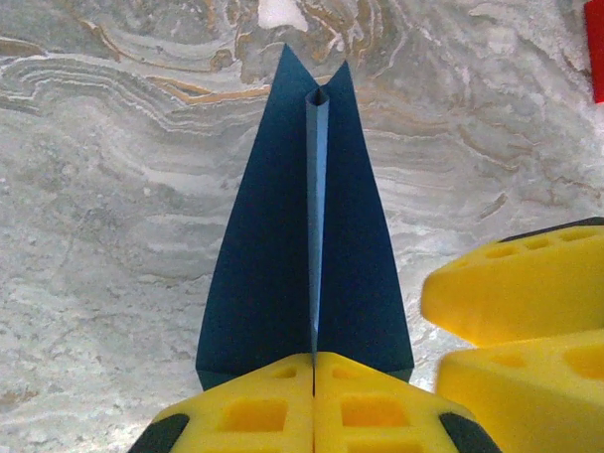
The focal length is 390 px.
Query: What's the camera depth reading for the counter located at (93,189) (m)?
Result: 0.129
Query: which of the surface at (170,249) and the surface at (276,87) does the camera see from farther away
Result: surface at (170,249)
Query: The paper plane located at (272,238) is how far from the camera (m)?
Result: 0.105
